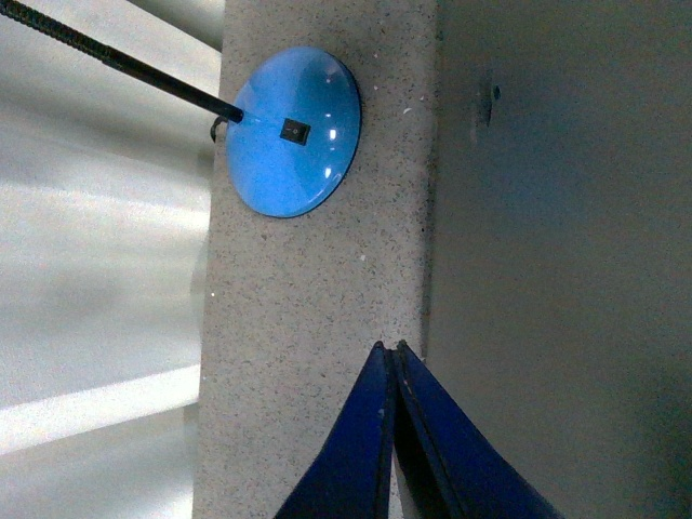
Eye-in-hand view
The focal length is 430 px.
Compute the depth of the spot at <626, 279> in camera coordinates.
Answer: 8.4 inches
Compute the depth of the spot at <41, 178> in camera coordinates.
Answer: 11.7 inches
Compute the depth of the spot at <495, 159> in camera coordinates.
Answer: 10.0 inches
